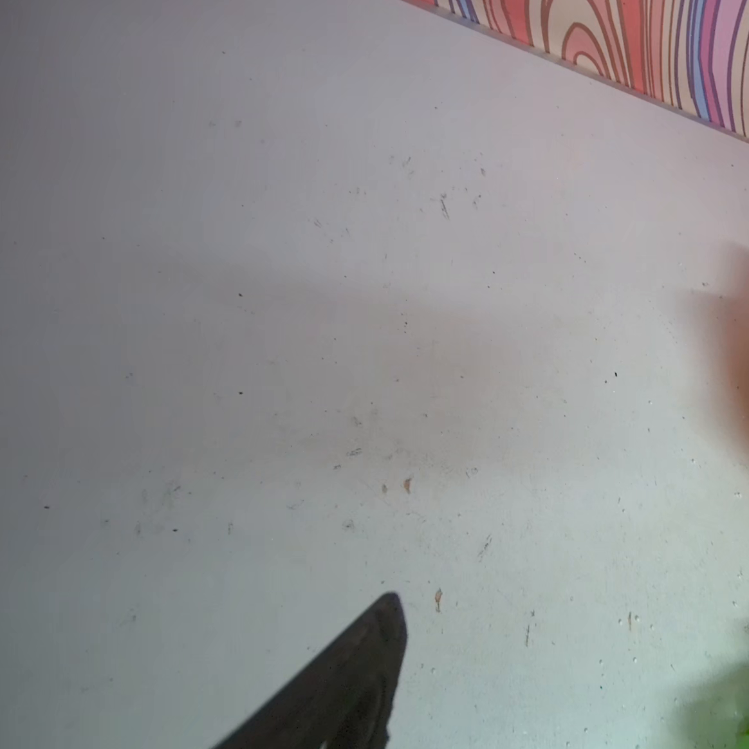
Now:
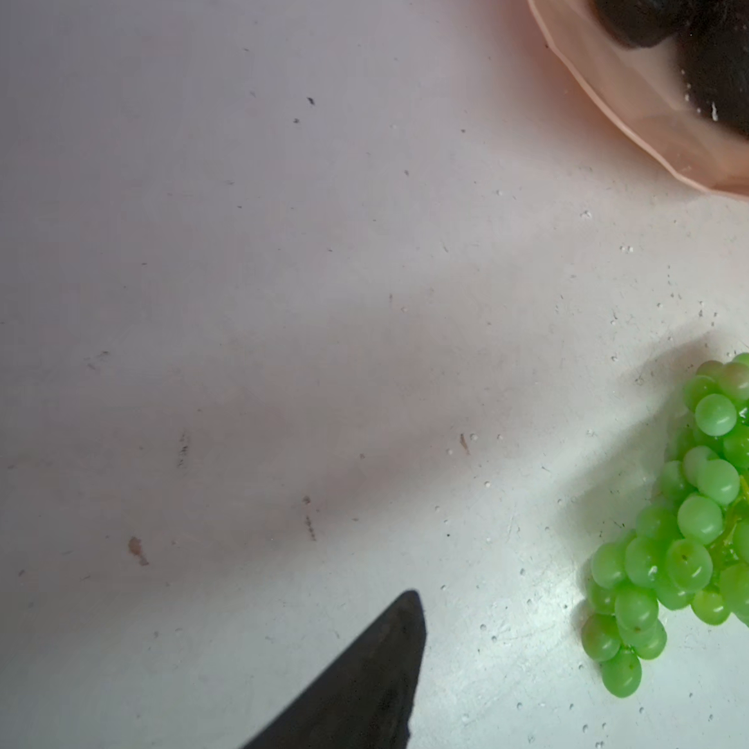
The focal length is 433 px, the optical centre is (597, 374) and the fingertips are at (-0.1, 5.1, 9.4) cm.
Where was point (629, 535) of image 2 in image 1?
out of view
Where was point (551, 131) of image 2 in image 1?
[730, 436]
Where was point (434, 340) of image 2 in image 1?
[633, 538]
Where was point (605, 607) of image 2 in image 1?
out of view
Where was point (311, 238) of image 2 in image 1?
[591, 447]
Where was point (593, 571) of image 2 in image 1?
out of view
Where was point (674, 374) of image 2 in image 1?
out of view
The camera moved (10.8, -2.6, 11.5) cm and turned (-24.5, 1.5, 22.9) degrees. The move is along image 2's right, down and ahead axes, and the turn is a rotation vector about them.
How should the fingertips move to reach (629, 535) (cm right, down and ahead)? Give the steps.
Match in image 1: out of view, so can't triangulate
Depth ~ 19.8 cm
Right of the camera ~ 1.5 cm
Down from the camera ~ 6.9 cm
Offset = (right, down, depth) - fingertips = (1.5, 6.9, 19.8) - (-0.1, 5.1, 9.4) = (1.6, 1.8, 10.4) cm
If I closed now, would that point be between the fingertips? no
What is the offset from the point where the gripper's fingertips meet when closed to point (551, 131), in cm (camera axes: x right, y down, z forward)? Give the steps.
Match in image 1: (730, 436)
Lens distortion: small
With the camera's turn undone = (730, 436) rotated by (24.5, -1.5, -22.9) degrees = (701, 193)
Disparity in x = 701 - 551 = 150 px
Pixels from centre = 701 - 597 = 104 px
Depth = (focal length * move right - pixels from centre * move ahead) / disparity = (433 * 10.8 - 104 * 11.5) / 150 = (4676.4 - 1196) / 150 = 3480.4 / 150 = 23.2 cm
Right of the camera ~ -2.4 cm
Down from the camera ~ -12.2 cm
Offset = (right, down, depth) - fingertips = (-2.4, -12.2, 23.2) - (-0.1, 5.1, 9.4) = (-2.3, -17.3, 13.8) cm
If I closed now, would that point be between the fingertips? no
